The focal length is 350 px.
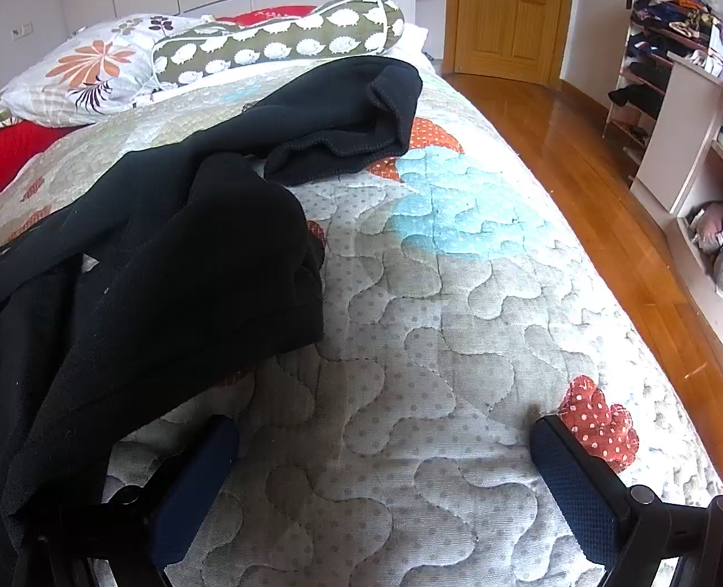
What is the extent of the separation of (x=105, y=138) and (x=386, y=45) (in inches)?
16.32

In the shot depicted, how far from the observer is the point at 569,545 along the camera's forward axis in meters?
0.067

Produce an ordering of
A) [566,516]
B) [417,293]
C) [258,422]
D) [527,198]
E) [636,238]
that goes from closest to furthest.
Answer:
[566,516]
[258,422]
[417,293]
[527,198]
[636,238]

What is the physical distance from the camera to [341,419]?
99 mm

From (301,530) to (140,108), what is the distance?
0.539 m

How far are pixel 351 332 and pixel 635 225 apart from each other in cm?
137.3

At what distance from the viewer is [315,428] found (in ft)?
0.318

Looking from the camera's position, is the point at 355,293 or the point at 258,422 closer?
the point at 258,422

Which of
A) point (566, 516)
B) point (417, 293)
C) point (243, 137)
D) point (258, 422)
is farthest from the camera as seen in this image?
point (243, 137)

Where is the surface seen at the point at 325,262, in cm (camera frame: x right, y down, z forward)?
(-1.4, -1.2, 13.7)

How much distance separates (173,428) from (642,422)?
0.176 meters

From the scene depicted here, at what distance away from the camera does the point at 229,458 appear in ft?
0.294

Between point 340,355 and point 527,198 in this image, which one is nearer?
point 340,355

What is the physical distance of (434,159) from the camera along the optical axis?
0.181 meters

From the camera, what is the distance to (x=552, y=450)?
0.262 feet

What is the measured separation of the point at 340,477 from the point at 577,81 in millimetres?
3023

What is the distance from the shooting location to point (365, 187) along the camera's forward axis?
165 millimetres

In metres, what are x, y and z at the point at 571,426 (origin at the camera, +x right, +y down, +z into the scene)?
(0.068, 0.042, 0.093)

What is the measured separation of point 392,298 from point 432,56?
2637mm

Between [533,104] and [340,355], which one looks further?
[533,104]

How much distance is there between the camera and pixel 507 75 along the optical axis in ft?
7.178

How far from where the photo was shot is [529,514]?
75 mm

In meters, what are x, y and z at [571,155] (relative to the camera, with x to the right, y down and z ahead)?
(0.967, -0.670, 1.334)
